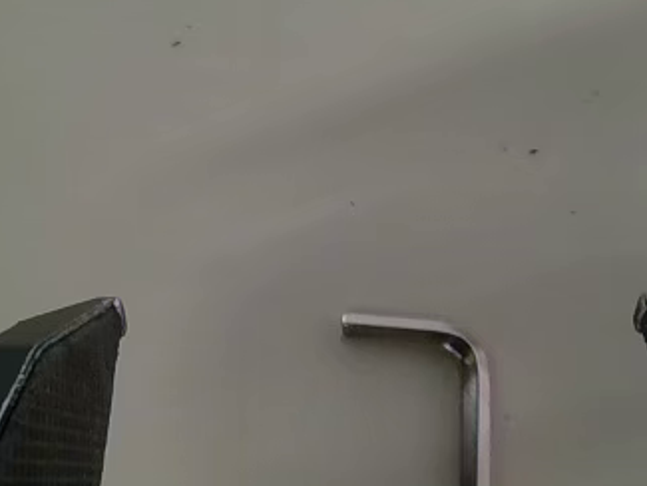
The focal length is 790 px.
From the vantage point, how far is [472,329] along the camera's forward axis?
146mm

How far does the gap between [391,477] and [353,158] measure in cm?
6.4

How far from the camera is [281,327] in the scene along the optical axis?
5.74 inches

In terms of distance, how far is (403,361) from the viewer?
0.144m

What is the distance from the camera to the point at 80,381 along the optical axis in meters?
0.084

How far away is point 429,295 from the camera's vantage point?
0.149 metres

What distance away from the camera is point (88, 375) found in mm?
87

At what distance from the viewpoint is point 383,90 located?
16.7cm

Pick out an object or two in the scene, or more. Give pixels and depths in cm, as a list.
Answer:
- thin grey L-shaped hex key (474, 481): 13.6 cm

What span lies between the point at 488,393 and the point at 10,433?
0.312ft

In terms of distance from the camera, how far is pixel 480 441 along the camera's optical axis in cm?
13.8

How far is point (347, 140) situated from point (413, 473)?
0.068 metres

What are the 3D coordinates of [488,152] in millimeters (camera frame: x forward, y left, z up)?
(160, -33, 18)

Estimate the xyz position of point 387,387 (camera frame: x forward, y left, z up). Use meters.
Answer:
(0.142, -0.012, -0.026)
